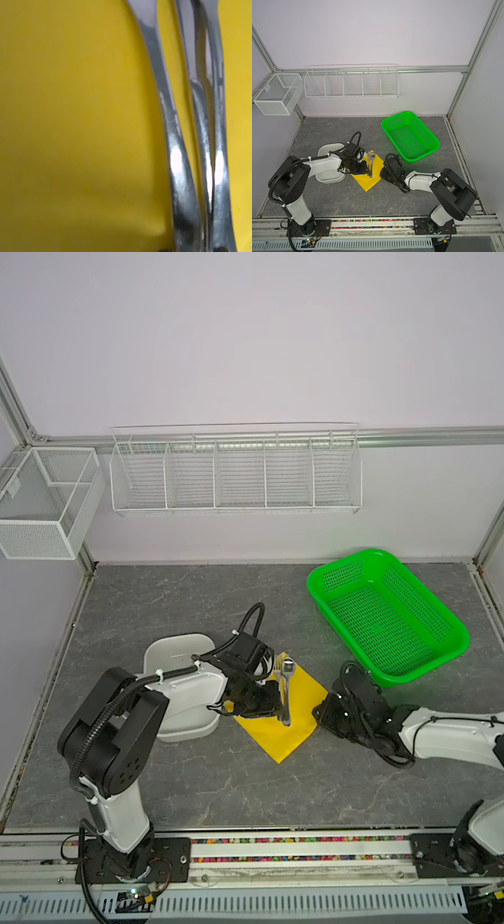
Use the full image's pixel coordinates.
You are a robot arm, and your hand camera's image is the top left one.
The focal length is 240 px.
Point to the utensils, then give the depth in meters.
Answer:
(218,156), 0.086 meters

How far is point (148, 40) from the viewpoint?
0.07 metres

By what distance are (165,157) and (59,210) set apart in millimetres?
36

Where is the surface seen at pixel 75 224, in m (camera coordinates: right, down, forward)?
(-0.014, 0.029, 0.083)

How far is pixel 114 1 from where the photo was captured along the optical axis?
0.230ft

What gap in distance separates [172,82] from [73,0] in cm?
3.5

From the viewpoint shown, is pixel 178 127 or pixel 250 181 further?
pixel 250 181

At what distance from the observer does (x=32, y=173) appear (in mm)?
76

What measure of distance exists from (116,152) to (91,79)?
2.2 centimetres

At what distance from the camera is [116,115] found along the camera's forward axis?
0.08 metres

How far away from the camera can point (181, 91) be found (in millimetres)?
81

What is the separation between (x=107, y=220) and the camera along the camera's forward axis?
0.09 meters

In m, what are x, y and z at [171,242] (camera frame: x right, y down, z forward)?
(0.019, 0.043, 0.096)

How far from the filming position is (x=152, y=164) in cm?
8.5

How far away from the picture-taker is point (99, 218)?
0.09m

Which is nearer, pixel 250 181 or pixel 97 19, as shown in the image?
pixel 97 19
